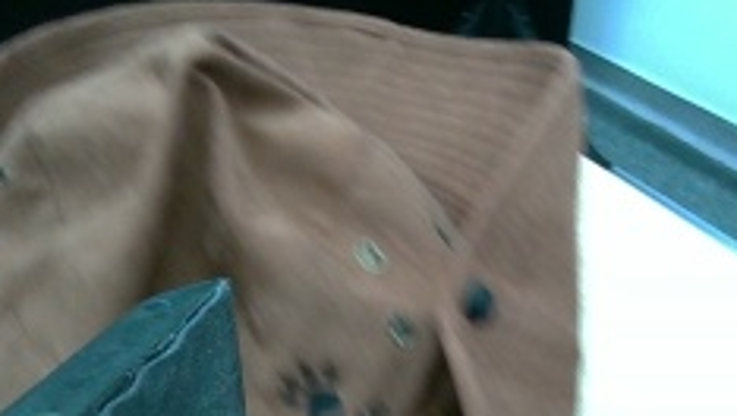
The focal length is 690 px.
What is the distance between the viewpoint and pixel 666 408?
17.19 inches

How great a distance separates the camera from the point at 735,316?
0.48m

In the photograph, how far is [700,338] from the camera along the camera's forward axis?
1.555 feet

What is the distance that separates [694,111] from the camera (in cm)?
169.1

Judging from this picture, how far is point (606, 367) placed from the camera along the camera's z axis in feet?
1.54

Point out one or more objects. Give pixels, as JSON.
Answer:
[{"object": "little logo", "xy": [319, 395]}]

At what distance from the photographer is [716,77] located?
1.61 m

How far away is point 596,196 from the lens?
1.975ft

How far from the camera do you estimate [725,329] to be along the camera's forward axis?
0.48 m
